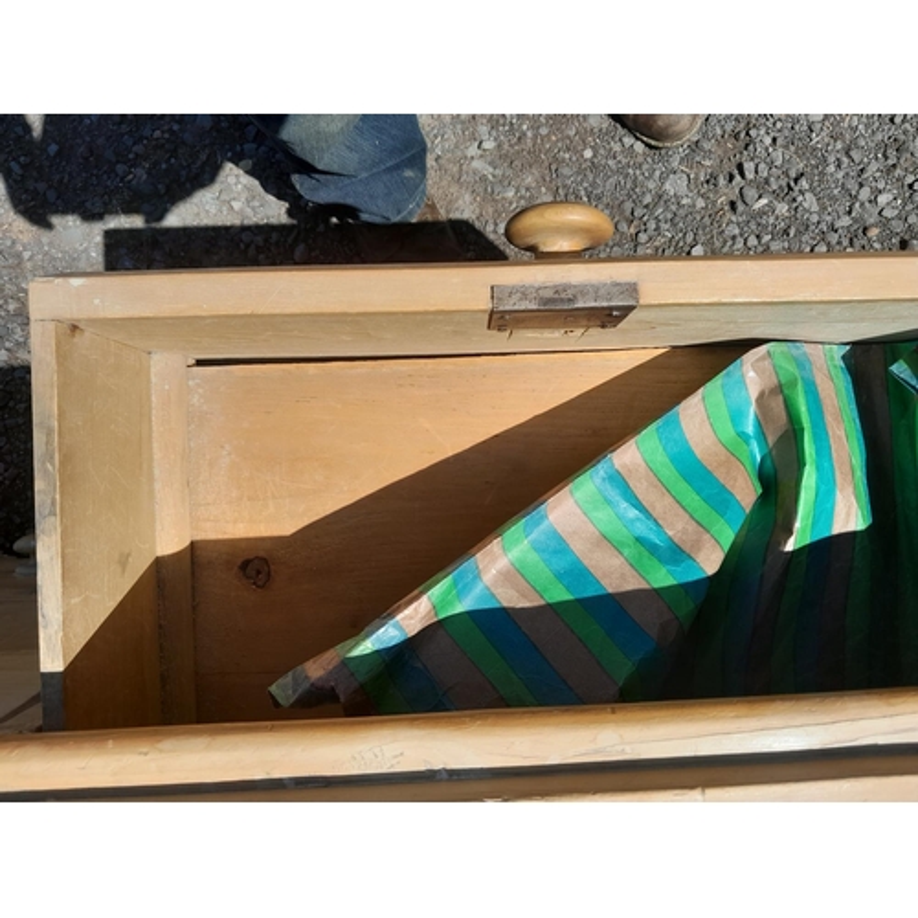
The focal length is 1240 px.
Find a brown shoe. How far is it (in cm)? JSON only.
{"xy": [663, 129], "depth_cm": 142.7}
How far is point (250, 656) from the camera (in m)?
1.133
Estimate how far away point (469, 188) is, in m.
1.487
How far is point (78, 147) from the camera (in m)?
1.492
